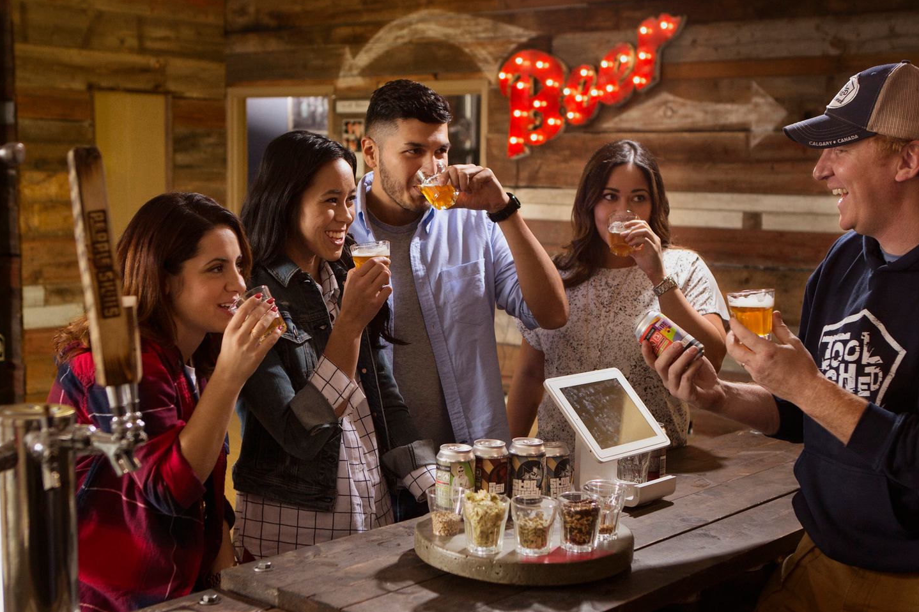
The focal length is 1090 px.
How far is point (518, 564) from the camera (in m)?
1.955
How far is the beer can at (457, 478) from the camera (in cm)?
206.1
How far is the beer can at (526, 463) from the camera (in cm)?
216.6
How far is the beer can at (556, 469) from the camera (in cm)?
223.6
